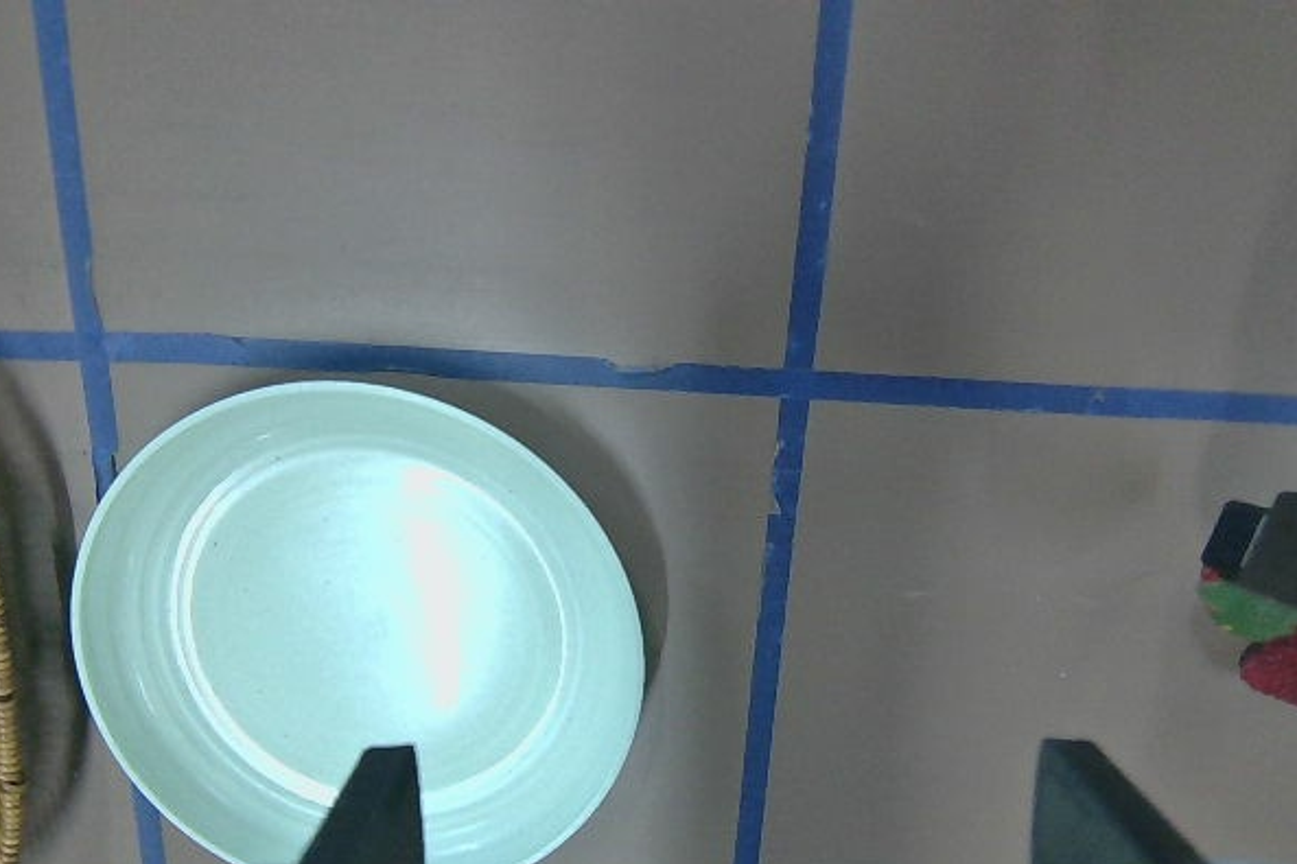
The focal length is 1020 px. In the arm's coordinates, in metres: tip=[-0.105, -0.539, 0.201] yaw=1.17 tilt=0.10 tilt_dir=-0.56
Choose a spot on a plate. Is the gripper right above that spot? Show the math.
Plate: pixel (331, 569)
Spot straight below the gripper: (706, 460)
Gap right in the picture ≈ -0.132 m
Gap up in the picture ≈ -0.037 m
Picture right, in the arm's axes = (cos(yaw), sin(yaw)) = (cos(1.17), sin(1.17)) = (0.390, 0.921)
Picture up, in the arm's axes = (-sin(yaw), cos(yaw)) = (-0.921, 0.390)
Move = gap right * picture right + gap up * picture up = -0.132 * (0.390, 0.921) + (-0.037) * (-0.921, 0.390) = (-0.017, -0.136) m
New position = tip + move = (-0.105, -0.539) + (-0.017, -0.136) = (-0.122, -0.675) m
Distance to move = sqrt((-0.017)^2 + (-0.136)^2) = 0.137 m
Lined up (within 0.02 m)? 0.137 >= 0.02, so no
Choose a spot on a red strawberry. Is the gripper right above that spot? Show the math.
Red strawberry: pixel (1287, 668)
Spot straight below the gripper: (706, 460)
Gap right in the picture ≈ 0.197 m
Gap up in the picture ≈ -0.071 m
Picture right, in the arm's axes = (cos(yaw), sin(yaw)) = (cos(1.17), sin(1.17)) = (0.390, 0.921)
Picture up, in the arm's axes = (-sin(yaw), cos(yaw)) = (-0.921, 0.390)
Move = gap right * picture right + gap up * picture up = 0.197 * (0.390, 0.921) + (-0.071) * (-0.921, 0.390) = (0.142, 0.154) m
New position = tip + move = (-0.105, -0.539) + (0.142, 0.154) = (0.037, -0.385) m
Distance to move = sqrt(0.142^2 + 0.154^2) = 0.209 m
Lined up (within 0.02 m)? 0.209 >= 0.02, so no
